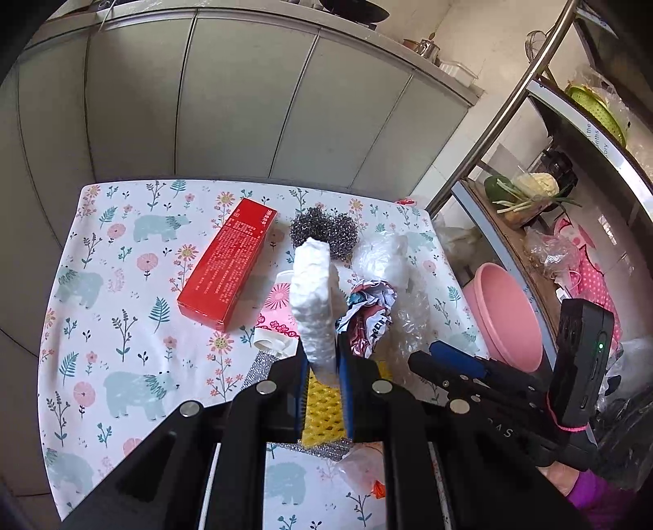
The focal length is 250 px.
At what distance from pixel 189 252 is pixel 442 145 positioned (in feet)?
4.102

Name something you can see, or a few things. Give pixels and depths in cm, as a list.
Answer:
- white foam strip (314, 301): 7.5 cm

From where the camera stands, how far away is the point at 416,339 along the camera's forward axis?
210 mm

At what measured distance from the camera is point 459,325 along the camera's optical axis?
0.301 metres

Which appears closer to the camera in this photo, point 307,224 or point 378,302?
point 378,302

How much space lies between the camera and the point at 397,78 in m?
0.698

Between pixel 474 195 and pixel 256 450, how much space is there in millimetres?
698

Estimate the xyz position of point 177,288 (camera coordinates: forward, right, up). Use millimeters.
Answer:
(197, -131, -9)

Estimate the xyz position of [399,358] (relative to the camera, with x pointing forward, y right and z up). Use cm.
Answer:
(21.1, 6.8, -7.3)

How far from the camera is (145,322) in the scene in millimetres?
168

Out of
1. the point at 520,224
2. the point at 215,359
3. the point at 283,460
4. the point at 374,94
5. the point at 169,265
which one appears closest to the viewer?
the point at 283,460

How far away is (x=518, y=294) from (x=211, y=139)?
1.053 meters

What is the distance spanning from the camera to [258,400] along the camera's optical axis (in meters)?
0.069

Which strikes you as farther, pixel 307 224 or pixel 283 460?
pixel 307 224

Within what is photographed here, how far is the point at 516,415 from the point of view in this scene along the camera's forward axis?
100 mm

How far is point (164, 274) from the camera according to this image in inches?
7.78

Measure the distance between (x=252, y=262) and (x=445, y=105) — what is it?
1129 mm

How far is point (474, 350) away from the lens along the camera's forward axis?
28.1 centimetres
